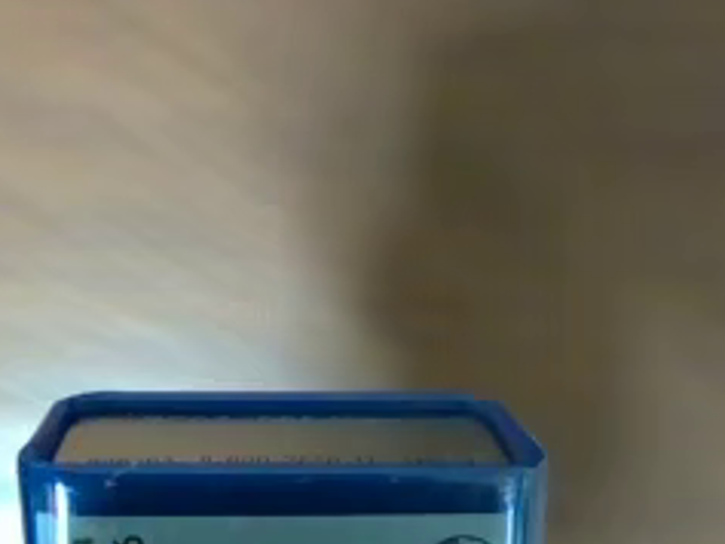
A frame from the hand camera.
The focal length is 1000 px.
camera-to-surface at [481, 490] distance:
7.0 centimeters
d(the surface at [426, 346], the surface at [579, 429]):
2.6 centimeters
the surface at [200, 362] z distance from camera:
15.6 centimeters
the surface at [588, 426] z-depth:
15.4 centimeters
the surface at [56, 62] depth estimate:
15.4 centimeters
